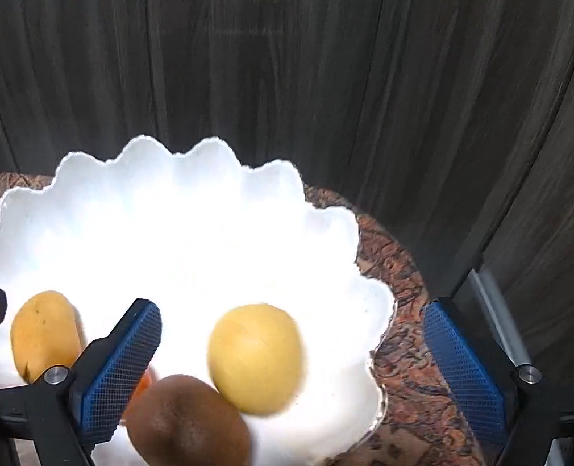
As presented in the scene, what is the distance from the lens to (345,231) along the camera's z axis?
216 mm

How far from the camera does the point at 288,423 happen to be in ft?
0.57

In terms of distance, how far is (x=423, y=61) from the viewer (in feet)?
1.50

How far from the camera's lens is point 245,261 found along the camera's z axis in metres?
0.25

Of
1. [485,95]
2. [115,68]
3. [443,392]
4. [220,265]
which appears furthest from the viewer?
[115,68]

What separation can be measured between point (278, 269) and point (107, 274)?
133mm

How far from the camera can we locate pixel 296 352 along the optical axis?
18.9 cm

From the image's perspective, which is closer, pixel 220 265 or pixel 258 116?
pixel 220 265

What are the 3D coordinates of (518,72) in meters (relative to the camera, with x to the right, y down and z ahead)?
(0.225, -0.150, 0.259)

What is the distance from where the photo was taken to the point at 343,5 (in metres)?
0.49

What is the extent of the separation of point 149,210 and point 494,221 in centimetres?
33.8

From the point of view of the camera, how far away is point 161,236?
270 millimetres

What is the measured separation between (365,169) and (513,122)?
18.30 inches

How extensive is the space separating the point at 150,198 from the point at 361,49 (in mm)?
469

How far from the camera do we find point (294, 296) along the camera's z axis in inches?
9.06

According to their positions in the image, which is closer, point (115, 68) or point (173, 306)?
point (173, 306)

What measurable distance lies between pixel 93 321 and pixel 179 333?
0.213ft

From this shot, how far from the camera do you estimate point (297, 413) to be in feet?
0.58

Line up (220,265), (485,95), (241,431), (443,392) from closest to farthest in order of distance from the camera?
(241,431), (443,392), (220,265), (485,95)

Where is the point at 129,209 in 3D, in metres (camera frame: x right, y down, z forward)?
(-0.129, -0.017, 0.266)

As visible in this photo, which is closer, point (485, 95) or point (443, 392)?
point (443, 392)

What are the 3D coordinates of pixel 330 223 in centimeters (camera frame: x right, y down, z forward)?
(2.8, -0.6, 22.5)

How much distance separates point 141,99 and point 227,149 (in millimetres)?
434
